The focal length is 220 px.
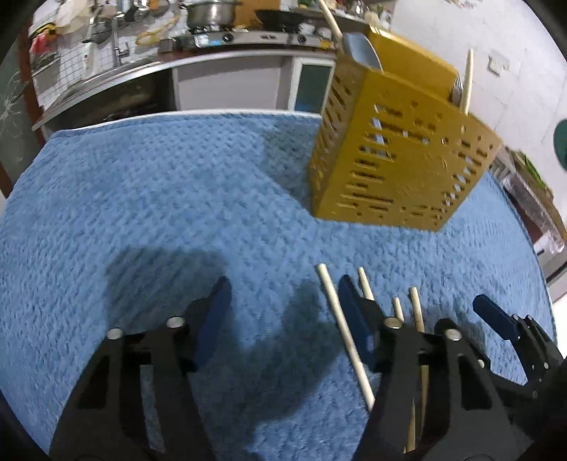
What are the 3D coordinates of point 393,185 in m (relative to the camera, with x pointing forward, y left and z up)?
(0.156, -0.087, 0.032)

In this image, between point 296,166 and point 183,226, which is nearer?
point 183,226

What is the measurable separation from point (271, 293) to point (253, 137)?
192 millimetres

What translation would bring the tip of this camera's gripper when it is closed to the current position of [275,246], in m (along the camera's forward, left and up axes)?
(0.035, 0.005, 0.020)

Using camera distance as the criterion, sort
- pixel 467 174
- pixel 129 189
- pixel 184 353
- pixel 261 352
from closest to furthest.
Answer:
pixel 184 353
pixel 261 352
pixel 467 174
pixel 129 189

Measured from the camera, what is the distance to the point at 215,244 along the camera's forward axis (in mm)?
159

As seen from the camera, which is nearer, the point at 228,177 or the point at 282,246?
the point at 282,246

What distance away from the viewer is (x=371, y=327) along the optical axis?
0.07 meters

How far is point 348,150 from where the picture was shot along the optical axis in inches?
5.31

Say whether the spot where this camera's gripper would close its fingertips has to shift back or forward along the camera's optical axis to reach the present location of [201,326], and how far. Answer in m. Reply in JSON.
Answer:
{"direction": "back", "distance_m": 0.059}

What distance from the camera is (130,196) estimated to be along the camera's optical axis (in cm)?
17.4

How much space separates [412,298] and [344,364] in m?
0.08

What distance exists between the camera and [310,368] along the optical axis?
0.377ft

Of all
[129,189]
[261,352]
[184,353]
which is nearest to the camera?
[184,353]

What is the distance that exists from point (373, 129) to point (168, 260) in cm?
16.7

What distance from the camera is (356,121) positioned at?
117mm

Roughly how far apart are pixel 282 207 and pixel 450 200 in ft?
0.54

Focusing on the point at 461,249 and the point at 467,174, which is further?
the point at 461,249

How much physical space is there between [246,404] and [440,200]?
224mm

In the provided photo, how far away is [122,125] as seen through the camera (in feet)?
0.82

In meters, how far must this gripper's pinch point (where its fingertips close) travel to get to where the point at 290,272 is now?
0.02

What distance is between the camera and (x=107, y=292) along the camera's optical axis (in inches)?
4.67

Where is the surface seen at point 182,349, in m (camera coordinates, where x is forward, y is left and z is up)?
(0.062, 0.035, -0.043)

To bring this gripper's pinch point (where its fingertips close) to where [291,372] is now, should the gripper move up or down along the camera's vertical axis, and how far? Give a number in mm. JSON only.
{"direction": "down", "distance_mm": 54}

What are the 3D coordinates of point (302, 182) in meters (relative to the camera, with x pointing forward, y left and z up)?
(0.214, -0.019, 0.044)

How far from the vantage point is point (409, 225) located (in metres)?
0.20

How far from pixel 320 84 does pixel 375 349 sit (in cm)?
135.7
